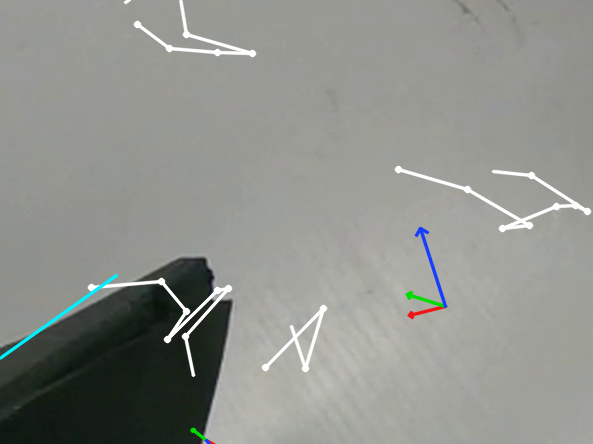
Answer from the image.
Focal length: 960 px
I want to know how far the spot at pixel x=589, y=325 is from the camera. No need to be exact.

41 cm

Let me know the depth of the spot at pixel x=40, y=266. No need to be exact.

38 cm

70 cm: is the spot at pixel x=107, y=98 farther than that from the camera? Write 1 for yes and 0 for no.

0

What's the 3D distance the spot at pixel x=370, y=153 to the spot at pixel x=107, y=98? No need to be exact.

10 cm

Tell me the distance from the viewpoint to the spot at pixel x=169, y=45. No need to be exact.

40 cm

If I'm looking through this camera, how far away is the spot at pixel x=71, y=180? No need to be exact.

38 cm

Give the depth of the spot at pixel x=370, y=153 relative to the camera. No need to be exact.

41 cm

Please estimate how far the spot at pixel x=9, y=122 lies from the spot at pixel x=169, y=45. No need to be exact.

7 cm

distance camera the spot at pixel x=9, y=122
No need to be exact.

39 cm

